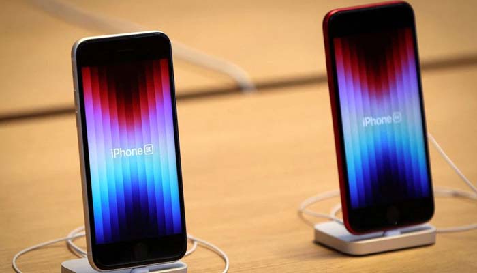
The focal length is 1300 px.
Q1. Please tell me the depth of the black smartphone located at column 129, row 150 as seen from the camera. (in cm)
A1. 75.9 centimeters.

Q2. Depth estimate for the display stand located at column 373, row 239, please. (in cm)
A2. 80.4 centimeters.

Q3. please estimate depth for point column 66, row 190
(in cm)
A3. 94.4 centimeters.

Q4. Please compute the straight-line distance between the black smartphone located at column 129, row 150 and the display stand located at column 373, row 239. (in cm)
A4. 16.4 centimeters.

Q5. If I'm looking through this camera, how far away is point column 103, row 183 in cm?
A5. 75.2 centimeters.

